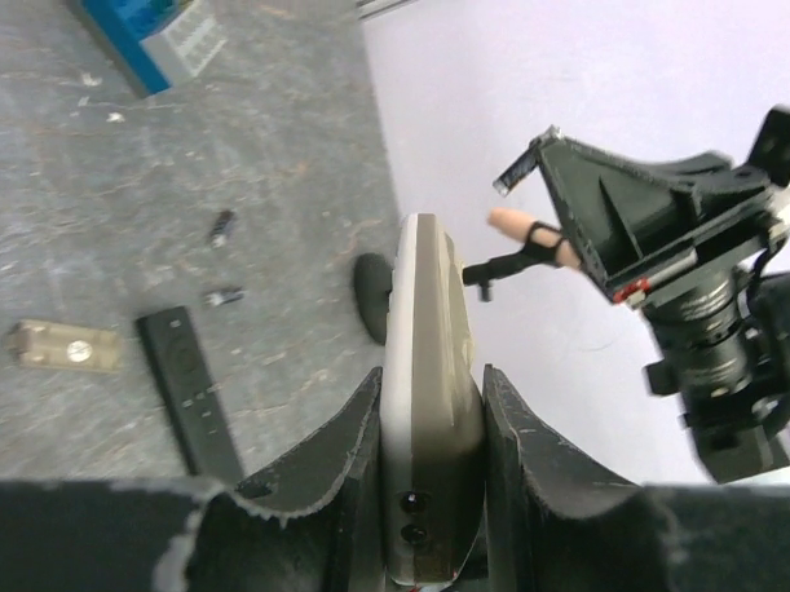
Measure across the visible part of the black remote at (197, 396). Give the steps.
True size ~ 3.4 cm
Opposite edges: (167, 408), (216, 390)
Size in pixels = sqrt((216 - 167)**2 + (408 - 390)**2) = 52 px
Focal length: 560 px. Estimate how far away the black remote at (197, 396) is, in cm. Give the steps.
Depth = focal length * true size / size in pixels = 560 * 3.4 / 52 = 36.6 cm
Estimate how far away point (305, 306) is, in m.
0.535
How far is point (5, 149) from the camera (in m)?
0.287
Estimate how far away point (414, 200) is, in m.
0.882
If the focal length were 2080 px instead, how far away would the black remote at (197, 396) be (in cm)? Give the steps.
Depth = focal length * true size / size in pixels = 2080 * 3.4 / 52 = 136.0 cm
